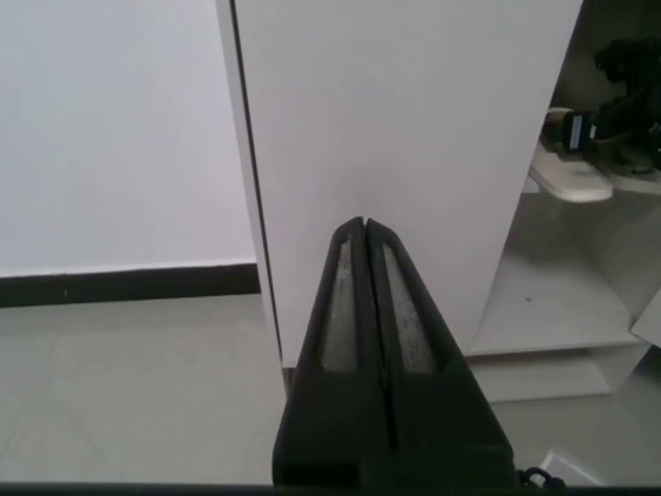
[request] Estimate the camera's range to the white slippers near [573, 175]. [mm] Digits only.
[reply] 502
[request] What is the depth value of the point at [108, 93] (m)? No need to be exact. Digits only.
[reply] 0.62
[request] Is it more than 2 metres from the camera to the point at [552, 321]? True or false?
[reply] false
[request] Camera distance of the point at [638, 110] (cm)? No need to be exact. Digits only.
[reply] 43
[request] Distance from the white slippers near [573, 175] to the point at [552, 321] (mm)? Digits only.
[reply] 240
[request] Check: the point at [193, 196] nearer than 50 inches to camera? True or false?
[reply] true
